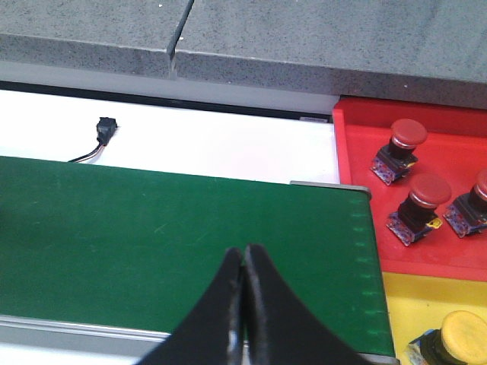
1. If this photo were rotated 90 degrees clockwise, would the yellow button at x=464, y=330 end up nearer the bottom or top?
bottom
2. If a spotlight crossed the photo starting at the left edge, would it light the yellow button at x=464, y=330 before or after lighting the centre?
after
